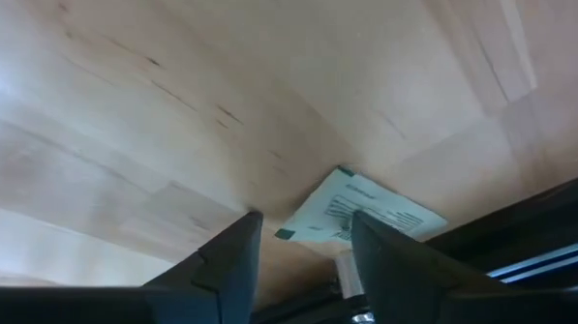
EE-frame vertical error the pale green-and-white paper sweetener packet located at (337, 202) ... Up 0.4 in
